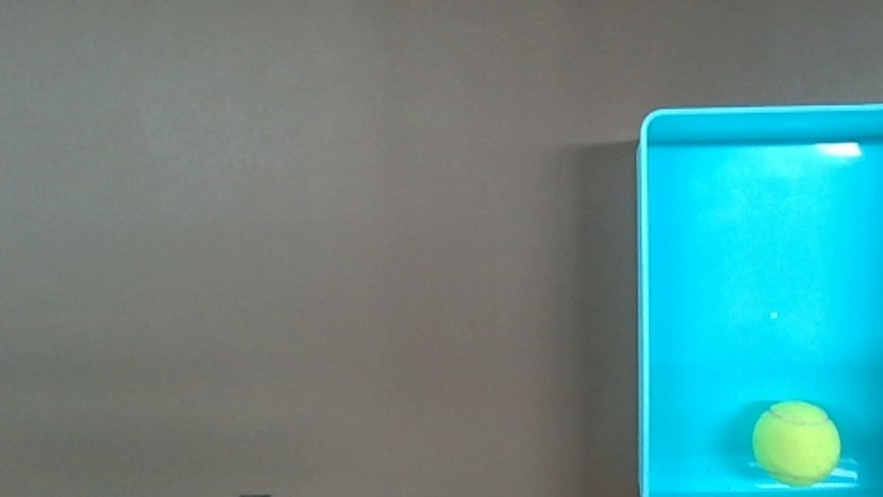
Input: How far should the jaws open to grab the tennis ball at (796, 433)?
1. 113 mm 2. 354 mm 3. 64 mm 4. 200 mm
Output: 3
